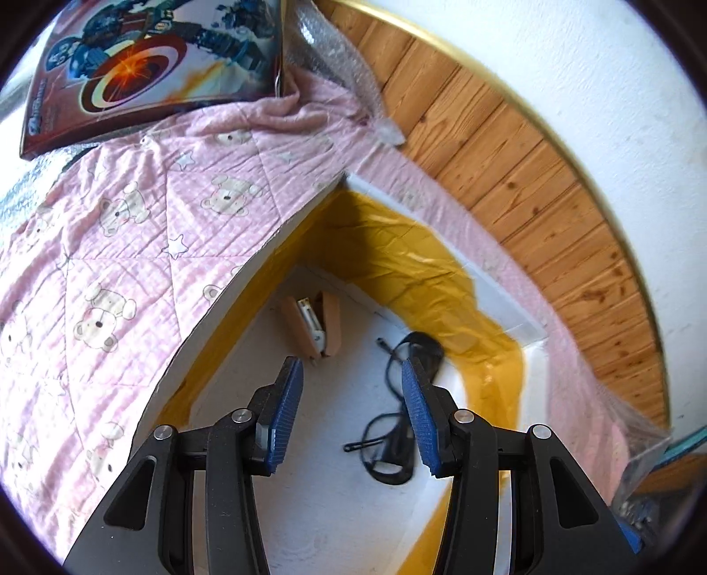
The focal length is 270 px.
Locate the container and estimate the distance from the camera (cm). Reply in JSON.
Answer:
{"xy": [446, 270], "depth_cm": 19.7}

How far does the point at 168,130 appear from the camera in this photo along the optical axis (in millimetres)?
252

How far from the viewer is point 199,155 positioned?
25.9 cm

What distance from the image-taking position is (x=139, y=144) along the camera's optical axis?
8.81 inches

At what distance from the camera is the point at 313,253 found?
0.241 m

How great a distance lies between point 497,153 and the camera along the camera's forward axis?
1.217 feet

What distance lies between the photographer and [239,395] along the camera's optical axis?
0.188 m

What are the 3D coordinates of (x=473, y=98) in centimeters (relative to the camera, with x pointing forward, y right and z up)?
(32.9, 20.3, 31.8)

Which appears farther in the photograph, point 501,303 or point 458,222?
point 458,222

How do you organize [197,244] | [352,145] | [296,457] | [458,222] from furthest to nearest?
[458,222] → [352,145] → [197,244] → [296,457]

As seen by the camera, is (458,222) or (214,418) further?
(458,222)

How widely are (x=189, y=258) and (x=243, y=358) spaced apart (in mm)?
105

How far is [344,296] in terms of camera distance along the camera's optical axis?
0.863 feet

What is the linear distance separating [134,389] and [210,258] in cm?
13.4

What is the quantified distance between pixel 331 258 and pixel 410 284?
2.86 inches

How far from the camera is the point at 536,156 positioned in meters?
0.331

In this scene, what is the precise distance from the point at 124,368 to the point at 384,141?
505 millimetres

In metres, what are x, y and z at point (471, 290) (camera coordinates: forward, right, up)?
(0.199, 0.095, 0.002)
